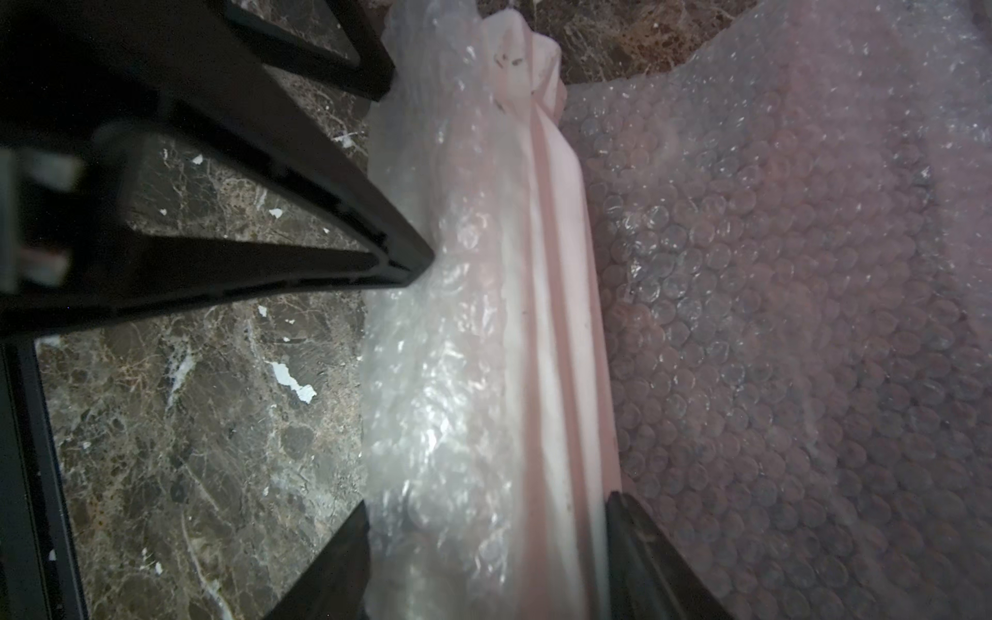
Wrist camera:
Question: how far to strafe and how far to raise or lower to aim at the flat bubble wrap sheet at 778,349
Reply in plain English.
Answer: In its own frame, the gripper should go toward the flat bubble wrap sheet at 778,349 by 12.5 centimeters right and 0.9 centimeters up.

Question: What distance is the flat bubble wrap sheet at 778,349 from the camera at? Reply in plain English.
Answer: Relative to the camera, the flat bubble wrap sheet at 778,349 sits at a depth of 15.2 centimeters.

